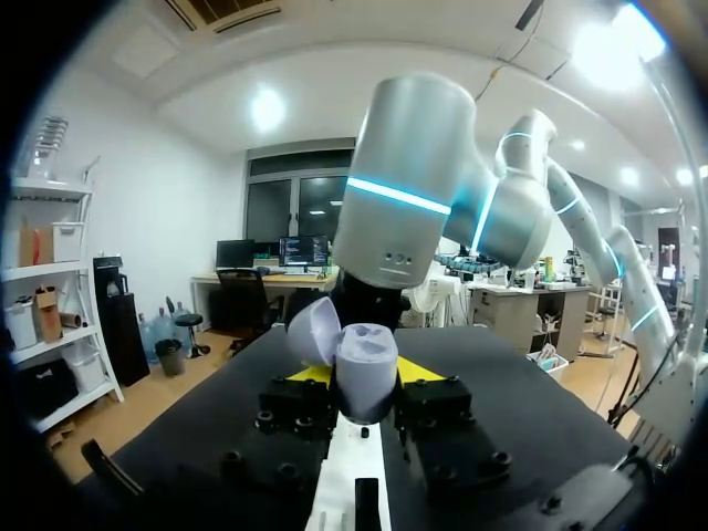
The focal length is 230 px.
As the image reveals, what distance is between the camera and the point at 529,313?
129.9cm

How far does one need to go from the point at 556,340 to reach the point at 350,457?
1.865 m

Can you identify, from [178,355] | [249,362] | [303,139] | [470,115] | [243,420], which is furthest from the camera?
[303,139]

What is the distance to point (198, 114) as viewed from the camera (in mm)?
1542

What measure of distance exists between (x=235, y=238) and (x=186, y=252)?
1.007 m

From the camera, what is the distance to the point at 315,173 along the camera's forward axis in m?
3.021

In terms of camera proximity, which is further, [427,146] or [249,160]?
[249,160]

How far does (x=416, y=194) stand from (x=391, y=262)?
0.185 feet

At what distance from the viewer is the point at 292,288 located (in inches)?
92.83

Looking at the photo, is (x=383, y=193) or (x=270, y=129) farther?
(x=270, y=129)

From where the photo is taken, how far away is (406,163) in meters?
0.154

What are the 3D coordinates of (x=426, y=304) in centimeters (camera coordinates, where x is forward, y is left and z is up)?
(121.4, -33.3, -18.4)

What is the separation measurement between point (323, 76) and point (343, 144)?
4.658 ft

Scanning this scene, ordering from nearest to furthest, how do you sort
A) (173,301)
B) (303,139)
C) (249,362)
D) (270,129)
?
(249,362)
(173,301)
(270,129)
(303,139)

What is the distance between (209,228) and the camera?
2.545 m

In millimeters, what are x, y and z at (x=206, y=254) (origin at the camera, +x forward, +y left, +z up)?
(2512, 2047, 202)

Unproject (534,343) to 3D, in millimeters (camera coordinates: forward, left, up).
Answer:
(1378, -1313, -562)

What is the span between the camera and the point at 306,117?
7.031 ft

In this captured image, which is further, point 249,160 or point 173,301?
point 249,160

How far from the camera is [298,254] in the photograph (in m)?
2.592

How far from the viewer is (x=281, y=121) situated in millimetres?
2139

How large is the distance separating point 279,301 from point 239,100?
202.8 centimetres

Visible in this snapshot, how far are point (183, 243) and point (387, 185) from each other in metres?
2.844
